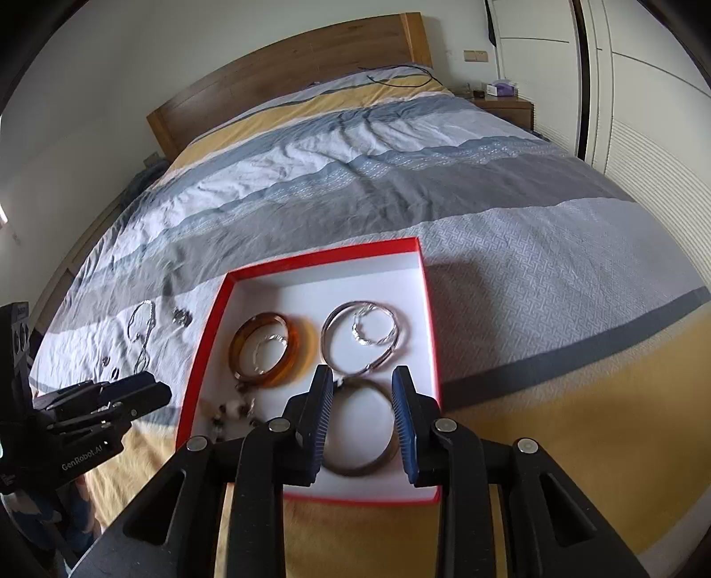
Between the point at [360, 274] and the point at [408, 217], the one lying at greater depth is the point at [408, 217].
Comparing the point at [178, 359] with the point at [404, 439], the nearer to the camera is the point at [404, 439].
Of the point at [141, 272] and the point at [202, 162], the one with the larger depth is the point at [202, 162].
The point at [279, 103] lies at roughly 104.7 centimetres from the camera.
